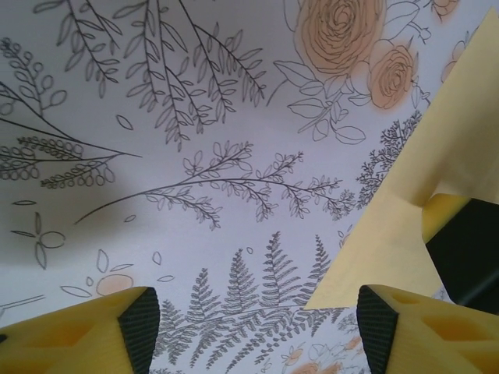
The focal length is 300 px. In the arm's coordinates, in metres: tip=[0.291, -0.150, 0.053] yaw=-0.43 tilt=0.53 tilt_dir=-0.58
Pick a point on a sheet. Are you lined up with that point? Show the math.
Sheet: pixel (198, 148)
Where the gripper would land: (207, 230)
Gap right in the picture ≈ 0.000 m
Gap up in the picture ≈ 0.036 m
Picture right, in the arm's axes = (cos(yaw), sin(yaw)) = (cos(-0.43), sin(-0.43)) = (0.909, -0.417)
Picture up, in the arm's axes = (-sin(yaw), cos(yaw)) = (0.417, 0.909)
Move = gap right × picture right + gap up × picture up = 0.000 × (0.909, -0.417) + 0.036 × (0.417, 0.909) = (0.015, 0.033) m
New position = tip + move = (0.291, -0.150) + (0.015, 0.033) = (0.306, -0.117) m
Length of the move = √(0.015² + 0.033²) = 0.036 m
Lined up (within 0.02 m)? 0.036 ≥ 0.02, so no
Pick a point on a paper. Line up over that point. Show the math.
Paper: pixel (449, 156)
Where the gripper would land: (207, 230)
Gap right in the picture ≈ 0.163 m
Gap up in the picture ≈ -0.005 m, ignoring height (the point only appears above the landing spot because of the viewpoint)
Picture right, in the arm's axes = (cos(yaw), sin(yaw)) = (cos(-0.43), sin(-0.43)) = (0.909, -0.417)
Picture up, in the arm's axes = (-sin(yaw), cos(yaw)) = (0.417, 0.909)
Move = gap right × picture right + gap up × picture up = 0.163 × (0.909, -0.417) + (-0.005) × (0.417, 0.909) = (0.146, -0.073) m
New position = tip + move = (0.291, -0.150) + (0.146, -0.073) = (0.437, -0.223) m
Length of the move = √(0.146² + (-0.073)²) = 0.163 m
Lined up already (within 0.02 m)? 0.163 ≥ 0.02, so no
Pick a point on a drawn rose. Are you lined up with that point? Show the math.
Drawn rose: pixel (337, 33)
Where the gripper would land: (207, 230)
Gap right in the picture ≈ 0.057 m
Gap up in the picture ≈ 0.069 m
Picture right, in the arm's axes = (cos(yaw), sin(yaw)) = (cos(-0.43), sin(-0.43)) = (0.909, -0.417)
Picture up, in the arm's axes = (-sin(yaw), cos(yaw)) = (0.417, 0.909)
Move = gap right × picture right + gap up × picture up = 0.057 × (0.909, -0.417) + 0.069 × (0.417, 0.909) = (0.081, 0.039) m
New position = tip + move = (0.291, -0.150) + (0.081, 0.039) = (0.372, -0.111) m
Length of the move = √(0.081² + 0.039²) = 0.090 m
Lined up (within 0.02 m)? 0.090 ≥ 0.02, so no
